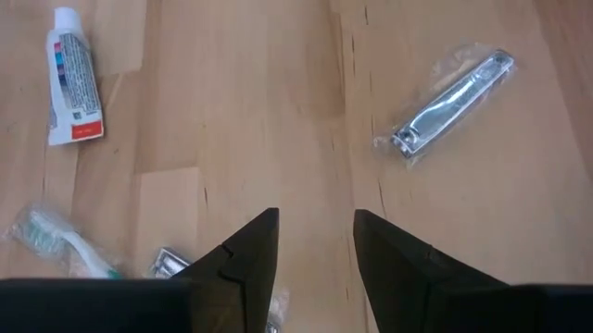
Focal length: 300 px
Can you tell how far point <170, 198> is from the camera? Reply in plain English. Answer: Close to 18.2 centimetres.
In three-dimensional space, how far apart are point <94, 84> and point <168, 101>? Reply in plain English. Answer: Best guess: 6.0 centimetres.
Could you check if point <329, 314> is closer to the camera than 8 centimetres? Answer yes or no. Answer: No.
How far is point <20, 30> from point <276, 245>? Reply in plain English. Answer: About 30.5 centimetres apart.
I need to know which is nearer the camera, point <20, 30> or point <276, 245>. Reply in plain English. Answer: Point <276, 245> is closer to the camera.
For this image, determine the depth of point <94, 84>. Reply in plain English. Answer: Around 21.1 centimetres.
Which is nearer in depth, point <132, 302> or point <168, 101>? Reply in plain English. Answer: It's point <132, 302>.
